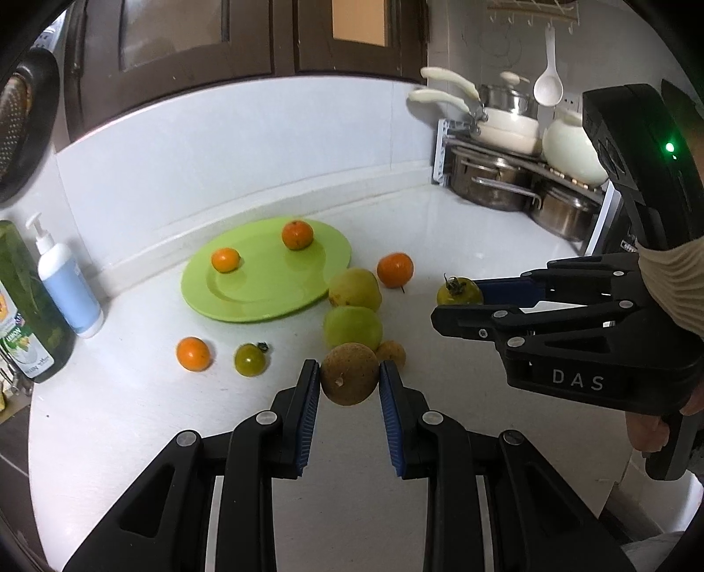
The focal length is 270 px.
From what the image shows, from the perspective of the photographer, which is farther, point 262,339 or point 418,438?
point 262,339

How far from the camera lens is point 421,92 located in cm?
40.4

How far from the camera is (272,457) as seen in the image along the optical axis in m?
0.063

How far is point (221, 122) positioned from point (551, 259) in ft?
1.830

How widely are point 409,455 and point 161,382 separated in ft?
0.807

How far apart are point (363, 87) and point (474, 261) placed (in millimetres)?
361

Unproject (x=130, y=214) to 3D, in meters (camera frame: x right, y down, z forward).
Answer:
(-0.314, -0.122, 0.282)

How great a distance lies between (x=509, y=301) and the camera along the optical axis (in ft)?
0.475

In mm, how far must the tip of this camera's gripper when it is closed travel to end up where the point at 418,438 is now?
65

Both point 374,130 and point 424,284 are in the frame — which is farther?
point 374,130

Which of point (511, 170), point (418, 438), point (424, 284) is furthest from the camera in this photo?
point (511, 170)

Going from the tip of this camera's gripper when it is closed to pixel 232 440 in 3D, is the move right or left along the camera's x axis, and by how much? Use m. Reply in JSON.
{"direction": "left", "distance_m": 0.032}

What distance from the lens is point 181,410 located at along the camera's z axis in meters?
0.187

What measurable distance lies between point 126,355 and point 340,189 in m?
0.432

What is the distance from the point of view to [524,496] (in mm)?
40

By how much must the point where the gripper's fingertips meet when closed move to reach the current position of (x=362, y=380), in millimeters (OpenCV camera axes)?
(6, -1, -22)

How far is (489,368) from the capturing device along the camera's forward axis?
217 millimetres

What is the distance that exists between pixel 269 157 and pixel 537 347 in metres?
0.426

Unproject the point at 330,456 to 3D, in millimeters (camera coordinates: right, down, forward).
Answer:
(-13, 111, 168)

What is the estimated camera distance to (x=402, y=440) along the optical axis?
0.069m

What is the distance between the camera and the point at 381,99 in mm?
410

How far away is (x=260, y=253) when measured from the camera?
0.358 m

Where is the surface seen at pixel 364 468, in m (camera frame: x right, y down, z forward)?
(0.011, 0.117, 0.160)

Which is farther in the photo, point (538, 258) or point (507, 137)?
point (507, 137)

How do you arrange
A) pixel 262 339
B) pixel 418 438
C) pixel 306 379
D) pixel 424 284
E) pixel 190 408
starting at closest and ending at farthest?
pixel 418 438, pixel 306 379, pixel 190 408, pixel 262 339, pixel 424 284

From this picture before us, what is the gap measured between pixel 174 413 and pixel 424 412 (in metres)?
0.214

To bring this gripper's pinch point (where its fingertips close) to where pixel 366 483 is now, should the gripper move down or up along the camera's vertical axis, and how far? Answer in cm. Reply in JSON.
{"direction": "down", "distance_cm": 9.0}
